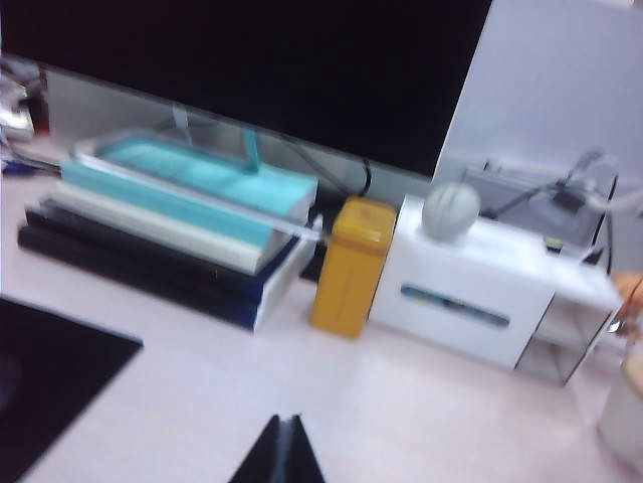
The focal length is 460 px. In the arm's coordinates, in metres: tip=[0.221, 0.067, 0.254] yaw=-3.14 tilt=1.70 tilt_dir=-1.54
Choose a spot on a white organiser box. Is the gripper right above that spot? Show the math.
White organiser box: at (487, 296)
Spot straight below the gripper: below the image
Offset right in the image: about 0.205 m
Offset up in the image: about 0.353 m
Image right, in the arm's axes = (cos(yaw), sin(yaw)) = (cos(-3.14), sin(-3.14)) = (-1.000, -0.002)
Image up, in the arm's axes = (-sin(yaw), cos(yaw)) = (0.002, -1.000)
Move = offset right * image right + offset up * image up = 0.205 * (-1.000, -0.002) + 0.353 * (0.002, -1.000) = (-0.204, -0.353) m
Goal = tip + move = (0.221, 0.067) + (-0.204, -0.353) = (0.017, -0.286) m
Length of the move = sqrt((-0.204)^2 + (-0.353)^2) = 0.408 m
Lined up (within 0.02 m)? 0.408 >= 0.02, so no
